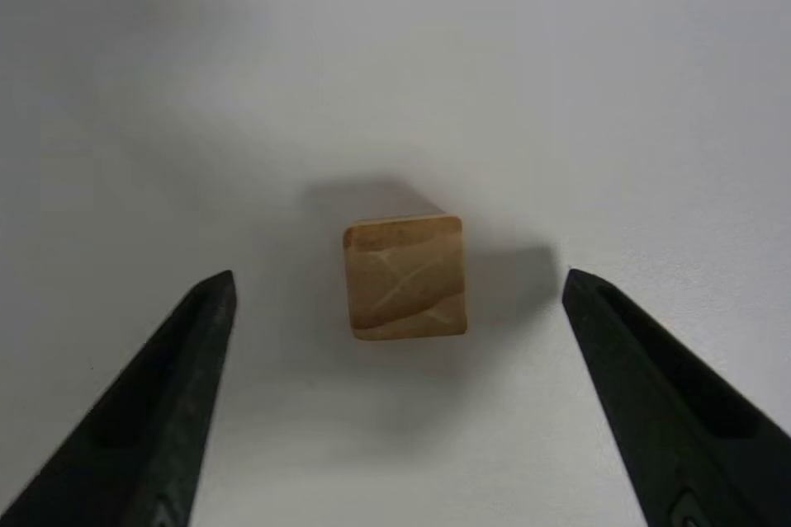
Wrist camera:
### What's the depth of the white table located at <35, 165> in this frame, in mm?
approx. 140 mm

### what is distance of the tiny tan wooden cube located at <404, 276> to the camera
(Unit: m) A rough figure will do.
approx. 0.11 m

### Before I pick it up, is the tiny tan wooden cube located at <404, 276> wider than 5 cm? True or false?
false

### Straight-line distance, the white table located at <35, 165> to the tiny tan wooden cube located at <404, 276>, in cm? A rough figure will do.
approx. 10 cm

